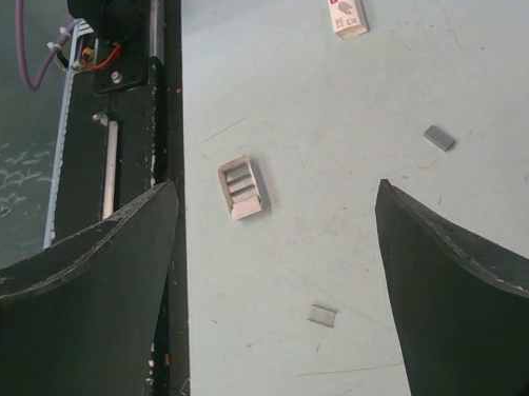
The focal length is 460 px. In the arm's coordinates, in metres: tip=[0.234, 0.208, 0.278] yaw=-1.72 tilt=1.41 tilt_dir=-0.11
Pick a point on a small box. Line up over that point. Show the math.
Small box: at (346, 11)
Spot straight below the gripper: (352, 317)
Error right in the image ≈ 0.023 m
Error up in the image ≈ 0.320 m
Image right, in the arm's axes = (cos(yaw), sin(yaw)) = (cos(-1.72), sin(-1.72)) = (-0.149, -0.989)
Image up, in the arm's axes = (-sin(yaw), cos(yaw)) = (0.989, -0.149)
Move = error right × image right + error up × image up = 0.023 × (-0.149, -0.989) + 0.320 × (0.989, -0.149) = (0.313, -0.070) m
New position = tip + move = (0.234, 0.208) + (0.313, -0.070) = (0.547, 0.138) m
Length of the move = √(0.313² + (-0.070)²) = 0.321 m
Lined up already (within 0.02 m)? 0.321 ≥ 0.02, so no
